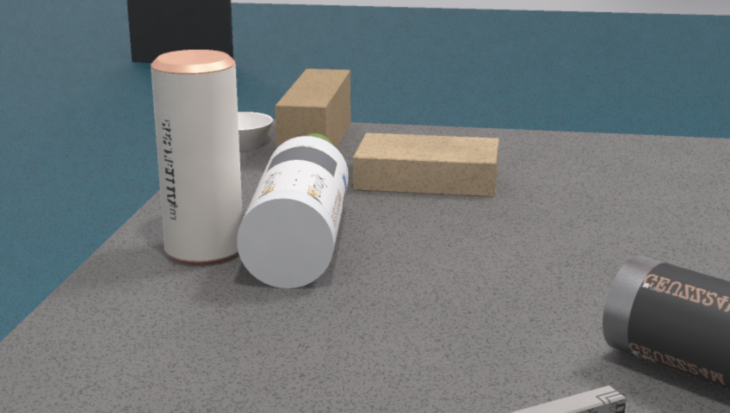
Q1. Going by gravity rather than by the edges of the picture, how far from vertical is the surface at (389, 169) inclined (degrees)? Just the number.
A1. 0

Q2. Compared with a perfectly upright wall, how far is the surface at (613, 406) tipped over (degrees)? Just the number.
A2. 1

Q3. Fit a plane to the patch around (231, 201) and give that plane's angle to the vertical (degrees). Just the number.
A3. 0

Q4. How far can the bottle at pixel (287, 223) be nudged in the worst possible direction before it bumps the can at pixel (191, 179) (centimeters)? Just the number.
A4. 0.6

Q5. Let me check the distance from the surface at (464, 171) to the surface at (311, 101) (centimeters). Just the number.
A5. 15.2

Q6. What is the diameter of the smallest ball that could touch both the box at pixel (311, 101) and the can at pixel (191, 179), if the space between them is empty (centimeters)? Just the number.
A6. 16.3

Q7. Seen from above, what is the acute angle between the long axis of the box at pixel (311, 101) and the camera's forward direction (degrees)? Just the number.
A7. 8

